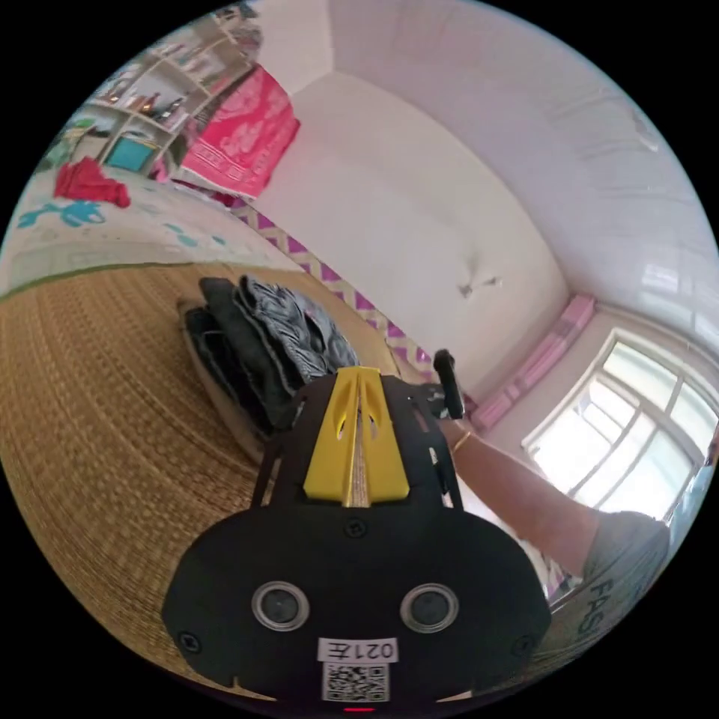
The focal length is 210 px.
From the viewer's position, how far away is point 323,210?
8.365 ft

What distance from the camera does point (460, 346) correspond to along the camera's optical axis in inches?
132.30

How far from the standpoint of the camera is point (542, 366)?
289.2cm

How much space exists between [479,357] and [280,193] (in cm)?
422.8

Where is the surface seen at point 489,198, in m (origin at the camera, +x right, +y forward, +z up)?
(2.015, 2.329, 2.650)

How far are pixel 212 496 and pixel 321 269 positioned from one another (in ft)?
10.206

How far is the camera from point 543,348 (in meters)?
2.950

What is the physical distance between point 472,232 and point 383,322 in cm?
203.8

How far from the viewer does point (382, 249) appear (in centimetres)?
279.2

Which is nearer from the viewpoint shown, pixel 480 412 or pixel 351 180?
pixel 351 180

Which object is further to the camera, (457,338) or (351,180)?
(457,338)

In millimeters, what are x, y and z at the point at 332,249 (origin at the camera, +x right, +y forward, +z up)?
(-429, 2786, 1692)

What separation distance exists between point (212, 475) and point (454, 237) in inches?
141.09

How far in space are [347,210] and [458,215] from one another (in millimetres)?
1664

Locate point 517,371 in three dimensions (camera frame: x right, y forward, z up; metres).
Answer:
(2.912, 3.359, -0.107)

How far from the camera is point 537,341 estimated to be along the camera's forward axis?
10.604ft

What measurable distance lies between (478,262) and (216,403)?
3.634 metres

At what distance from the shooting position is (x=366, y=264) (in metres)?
2.881

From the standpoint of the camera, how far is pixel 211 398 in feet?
1.280

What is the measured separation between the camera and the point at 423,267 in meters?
2.886
